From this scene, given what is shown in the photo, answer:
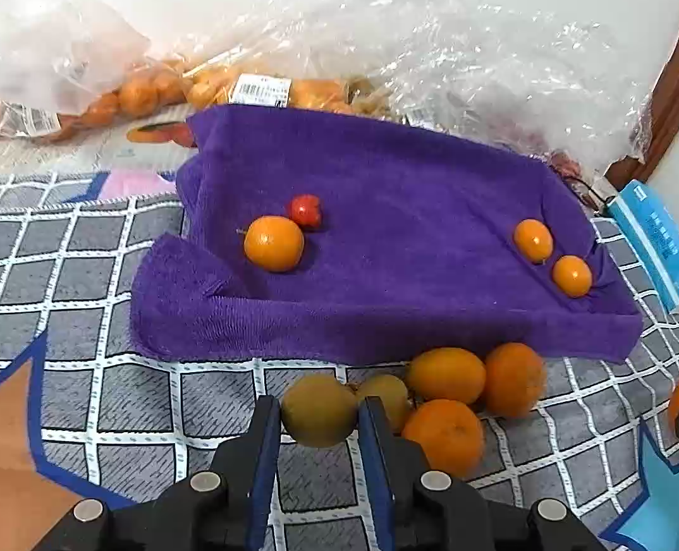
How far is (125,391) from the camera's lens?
0.154 metres

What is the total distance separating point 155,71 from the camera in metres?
0.332

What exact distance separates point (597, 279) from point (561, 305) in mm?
45

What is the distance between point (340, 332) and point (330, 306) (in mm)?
14

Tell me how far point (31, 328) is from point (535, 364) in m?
0.280

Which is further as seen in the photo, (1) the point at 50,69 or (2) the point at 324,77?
(2) the point at 324,77

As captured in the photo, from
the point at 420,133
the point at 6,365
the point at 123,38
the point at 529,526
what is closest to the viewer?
the point at 529,526

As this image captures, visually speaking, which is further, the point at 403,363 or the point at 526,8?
the point at 526,8

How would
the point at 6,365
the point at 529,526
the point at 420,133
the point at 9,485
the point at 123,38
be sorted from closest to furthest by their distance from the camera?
1. the point at 529,526
2. the point at 9,485
3. the point at 6,365
4. the point at 123,38
5. the point at 420,133

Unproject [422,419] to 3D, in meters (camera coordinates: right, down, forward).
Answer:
(0.038, 0.064, 0.165)

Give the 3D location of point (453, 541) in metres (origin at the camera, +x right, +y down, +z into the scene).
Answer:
(0.021, 0.046, 0.055)

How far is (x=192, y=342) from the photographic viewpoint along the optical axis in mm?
169

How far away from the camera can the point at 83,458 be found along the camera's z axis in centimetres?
13.0

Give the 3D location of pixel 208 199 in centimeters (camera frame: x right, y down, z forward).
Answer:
(-7.3, -4.4, 20.8)

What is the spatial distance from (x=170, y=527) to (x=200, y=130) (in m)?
0.286

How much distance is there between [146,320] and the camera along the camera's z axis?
0.536ft

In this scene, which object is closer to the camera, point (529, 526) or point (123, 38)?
point (529, 526)

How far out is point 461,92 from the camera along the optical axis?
1.098 ft

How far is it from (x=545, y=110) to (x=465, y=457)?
344 millimetres

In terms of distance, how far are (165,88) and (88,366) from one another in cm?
30.0

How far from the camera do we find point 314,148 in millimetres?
309

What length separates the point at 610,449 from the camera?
0.197 meters

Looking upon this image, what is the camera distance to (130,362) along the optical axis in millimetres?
163
